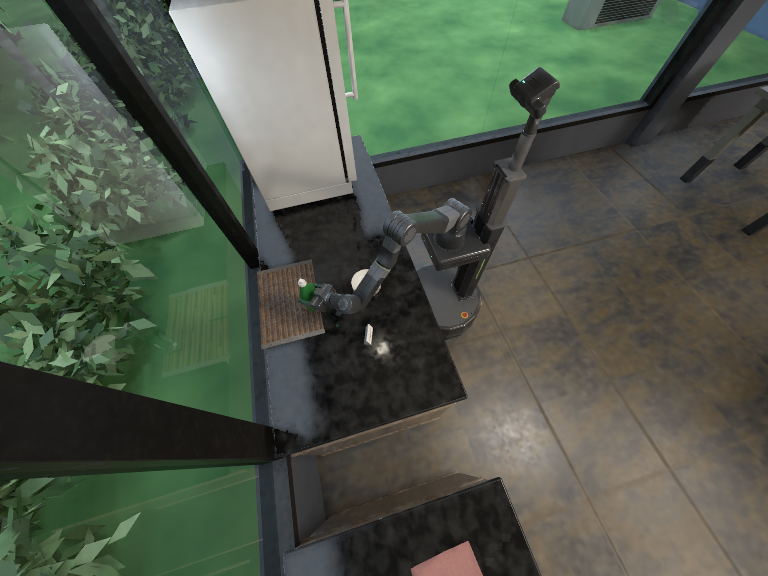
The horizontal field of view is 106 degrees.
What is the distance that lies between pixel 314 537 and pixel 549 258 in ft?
8.280

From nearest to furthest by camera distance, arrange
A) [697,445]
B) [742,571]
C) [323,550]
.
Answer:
1. [323,550]
2. [742,571]
3. [697,445]

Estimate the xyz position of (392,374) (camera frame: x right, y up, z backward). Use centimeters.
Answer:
(3.5, -35.8, -120.4)

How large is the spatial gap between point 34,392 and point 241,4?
1.189 meters

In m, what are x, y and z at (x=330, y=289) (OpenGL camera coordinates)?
(-0.222, -0.006, -1.210)

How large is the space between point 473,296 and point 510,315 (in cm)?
43.0

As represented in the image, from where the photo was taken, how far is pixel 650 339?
7.023ft

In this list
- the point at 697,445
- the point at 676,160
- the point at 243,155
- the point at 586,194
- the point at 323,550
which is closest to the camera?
the point at 323,550

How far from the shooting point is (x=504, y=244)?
8.590 feet

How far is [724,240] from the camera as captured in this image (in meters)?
2.566

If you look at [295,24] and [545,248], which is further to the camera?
[545,248]

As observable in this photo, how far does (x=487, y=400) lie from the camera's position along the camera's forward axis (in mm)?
1965

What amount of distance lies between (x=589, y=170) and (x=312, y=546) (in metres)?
3.823

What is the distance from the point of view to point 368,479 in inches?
69.35

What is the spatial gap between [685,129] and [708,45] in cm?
122.4

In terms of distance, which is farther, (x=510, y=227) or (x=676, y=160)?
(x=676, y=160)

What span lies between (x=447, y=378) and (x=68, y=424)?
1063mm

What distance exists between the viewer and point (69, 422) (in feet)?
1.460

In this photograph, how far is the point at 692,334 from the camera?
2.150 metres

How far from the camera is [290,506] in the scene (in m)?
1.171

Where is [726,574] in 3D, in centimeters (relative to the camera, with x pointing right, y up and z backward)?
(177.4, -148.4, -150.7)

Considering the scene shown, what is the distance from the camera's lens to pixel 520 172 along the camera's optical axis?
1.216 metres

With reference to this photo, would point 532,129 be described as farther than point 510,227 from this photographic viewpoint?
No
